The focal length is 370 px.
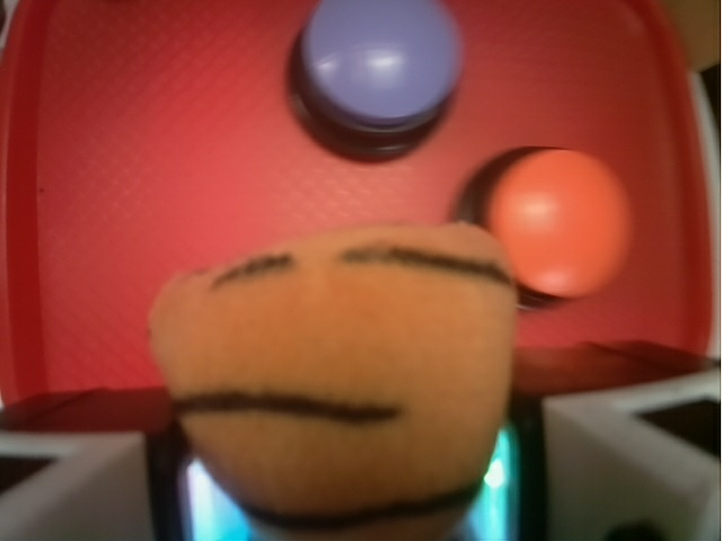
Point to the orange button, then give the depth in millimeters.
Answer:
(560, 220), 164 millimeters

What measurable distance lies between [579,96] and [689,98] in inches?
3.11

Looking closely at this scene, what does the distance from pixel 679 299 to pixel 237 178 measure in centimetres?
27.2

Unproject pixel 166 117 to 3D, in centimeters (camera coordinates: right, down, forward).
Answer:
(-9.2, -8.2, 18.8)

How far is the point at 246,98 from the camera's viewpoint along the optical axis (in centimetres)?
19.1

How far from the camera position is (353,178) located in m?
0.195

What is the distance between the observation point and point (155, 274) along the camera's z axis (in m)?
0.186

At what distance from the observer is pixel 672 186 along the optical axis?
0.213m

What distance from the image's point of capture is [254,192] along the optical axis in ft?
0.628

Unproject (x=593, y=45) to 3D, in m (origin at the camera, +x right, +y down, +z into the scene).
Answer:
(0.153, -0.140, 0.208)

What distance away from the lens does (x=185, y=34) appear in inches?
7.43

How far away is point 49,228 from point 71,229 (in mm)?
12

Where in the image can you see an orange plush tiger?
(340,372)

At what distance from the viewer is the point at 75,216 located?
0.184 metres

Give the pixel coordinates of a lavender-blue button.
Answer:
(380,62)

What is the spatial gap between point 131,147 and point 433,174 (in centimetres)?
15.9

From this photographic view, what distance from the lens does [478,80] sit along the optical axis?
202 mm
